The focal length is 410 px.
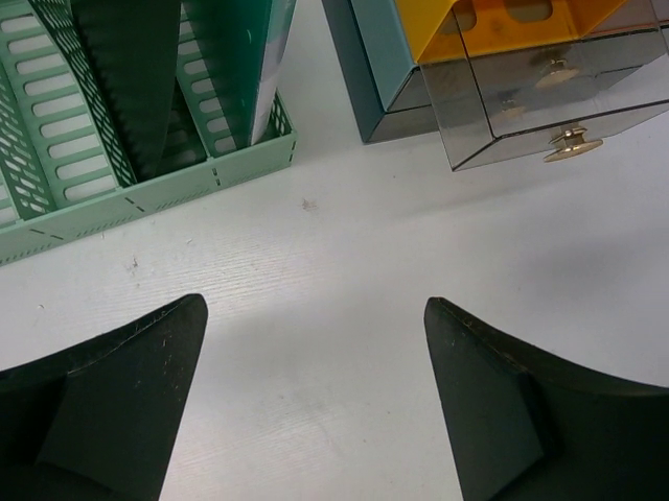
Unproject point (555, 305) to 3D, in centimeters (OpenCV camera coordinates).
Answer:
(27.6, 6.0, 49.9)

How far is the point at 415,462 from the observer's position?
0.45 metres

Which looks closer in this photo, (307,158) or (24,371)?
(24,371)

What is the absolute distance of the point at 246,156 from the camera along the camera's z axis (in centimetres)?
37.6

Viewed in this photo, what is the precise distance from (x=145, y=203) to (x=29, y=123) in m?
0.16

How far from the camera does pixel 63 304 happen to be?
407mm

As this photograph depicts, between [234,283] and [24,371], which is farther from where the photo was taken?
[234,283]

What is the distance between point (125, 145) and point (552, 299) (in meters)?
0.52

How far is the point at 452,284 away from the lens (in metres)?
0.48

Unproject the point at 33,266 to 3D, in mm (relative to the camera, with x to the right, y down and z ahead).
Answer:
(-299, 10, 407)

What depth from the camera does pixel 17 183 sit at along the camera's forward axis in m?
0.35

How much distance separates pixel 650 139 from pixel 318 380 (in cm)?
54.9

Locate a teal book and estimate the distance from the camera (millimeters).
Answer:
(235, 52), 295 millimeters

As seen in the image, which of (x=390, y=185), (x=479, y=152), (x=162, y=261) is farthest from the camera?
(x=390, y=185)

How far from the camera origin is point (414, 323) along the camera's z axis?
1.527 feet

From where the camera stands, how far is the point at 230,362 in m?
0.43

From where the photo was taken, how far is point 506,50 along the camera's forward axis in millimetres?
335

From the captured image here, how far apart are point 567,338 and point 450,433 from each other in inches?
17.87

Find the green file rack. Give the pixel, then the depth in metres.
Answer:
[136,198], 0.370 metres
